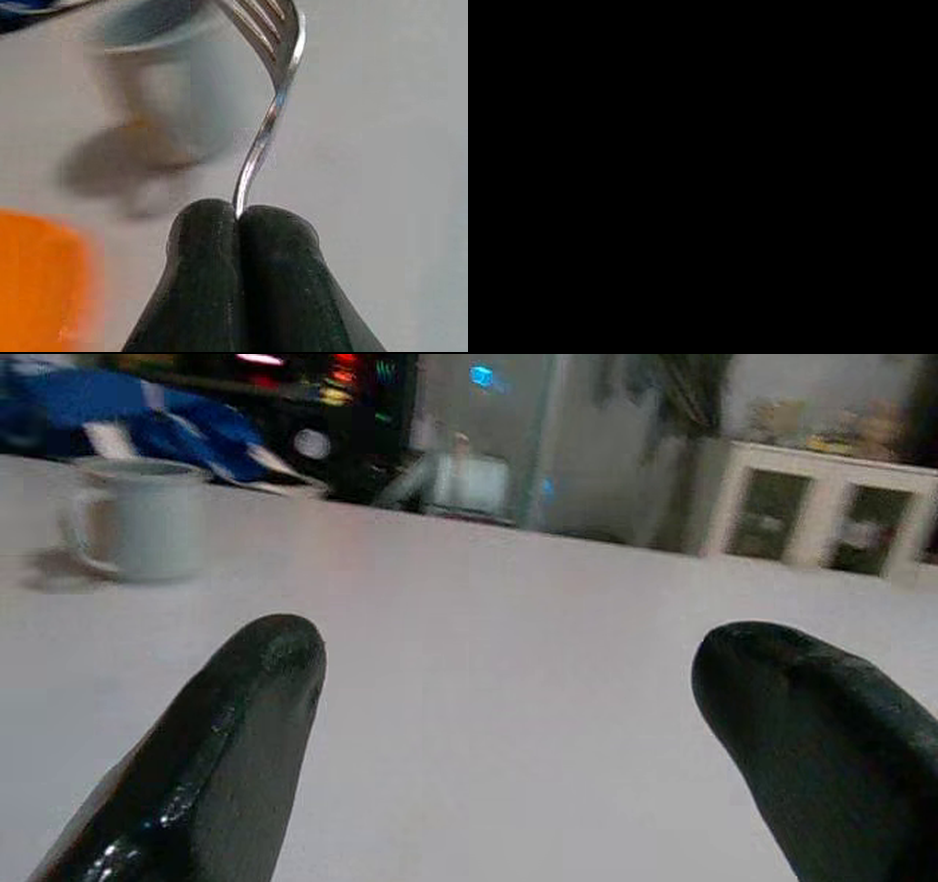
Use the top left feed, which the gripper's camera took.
Please determine whether the fork at pixel (x=260, y=31) is closer to the camera than the mug at pixel (x=170, y=71). Yes.
Calculate the distance from the fork at pixel (x=260, y=31) to pixel (x=193, y=148). In inches, please. Tell me briefly. That's roughly 6.6 inches.
Taking pixel (x=293, y=9) as the closer one, how much farther is pixel (x=444, y=269), in inches? Tell me briefly. The gap is 3.6 inches.
Find the distance between pixel (x=431, y=323) and the camera. In inches, please. Tell me briefly. Its depth is about 7.5 inches.
